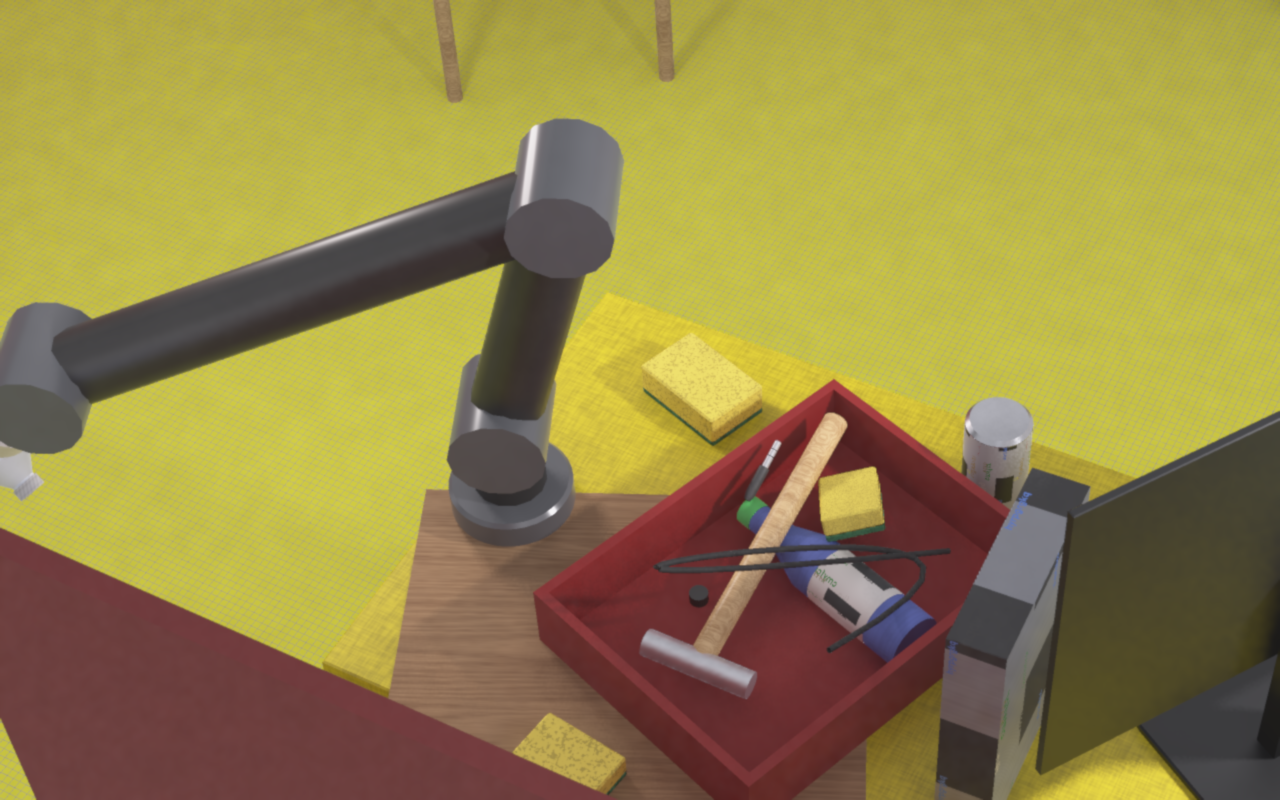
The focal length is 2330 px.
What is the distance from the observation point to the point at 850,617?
2212 mm

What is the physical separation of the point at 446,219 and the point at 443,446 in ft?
5.09

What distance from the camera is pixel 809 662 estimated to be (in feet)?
7.32

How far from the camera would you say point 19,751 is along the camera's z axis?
185.5 centimetres

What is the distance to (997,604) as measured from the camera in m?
1.93

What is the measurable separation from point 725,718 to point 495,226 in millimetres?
517

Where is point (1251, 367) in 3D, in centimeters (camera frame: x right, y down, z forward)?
(94.9, -5.0, 361.3)

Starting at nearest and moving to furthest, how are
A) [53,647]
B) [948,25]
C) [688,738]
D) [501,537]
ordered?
[53,647], [688,738], [501,537], [948,25]

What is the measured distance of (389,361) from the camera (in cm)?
372.1

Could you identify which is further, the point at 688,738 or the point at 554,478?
the point at 554,478

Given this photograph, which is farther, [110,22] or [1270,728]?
[110,22]

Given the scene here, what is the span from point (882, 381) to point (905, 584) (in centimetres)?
136.8

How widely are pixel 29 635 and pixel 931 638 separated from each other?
853mm

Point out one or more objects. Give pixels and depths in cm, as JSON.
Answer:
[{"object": "cap", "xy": [698, 596], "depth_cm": 227.6}, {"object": "can", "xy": [998, 447], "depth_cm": 225.1}]

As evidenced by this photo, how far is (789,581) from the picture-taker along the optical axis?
7.538 feet

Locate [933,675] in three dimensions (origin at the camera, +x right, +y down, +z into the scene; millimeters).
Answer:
(277, 260, 2196)

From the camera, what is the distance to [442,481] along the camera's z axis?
11.622 ft

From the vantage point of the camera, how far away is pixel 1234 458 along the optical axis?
5.844 ft
